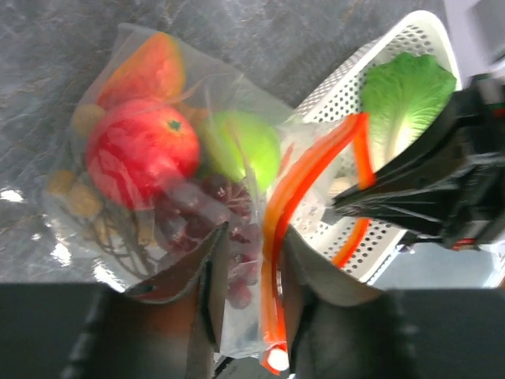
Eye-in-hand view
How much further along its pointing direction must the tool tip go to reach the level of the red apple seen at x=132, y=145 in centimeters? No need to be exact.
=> 7 cm.
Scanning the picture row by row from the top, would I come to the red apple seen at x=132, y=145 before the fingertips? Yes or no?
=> Yes.
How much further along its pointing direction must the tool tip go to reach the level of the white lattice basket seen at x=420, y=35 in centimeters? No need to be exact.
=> 34 cm.
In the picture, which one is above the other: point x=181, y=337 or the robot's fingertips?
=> The robot's fingertips.
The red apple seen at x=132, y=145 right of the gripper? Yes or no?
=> No.
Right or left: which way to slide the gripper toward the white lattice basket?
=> Right.
